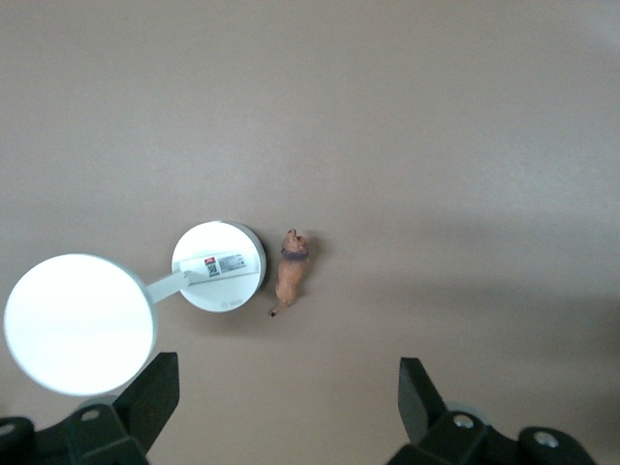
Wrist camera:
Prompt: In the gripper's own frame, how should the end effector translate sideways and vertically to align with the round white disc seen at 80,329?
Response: 17.7 cm to the left, 2.5 cm down

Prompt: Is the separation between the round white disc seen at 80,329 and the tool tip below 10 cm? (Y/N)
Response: N

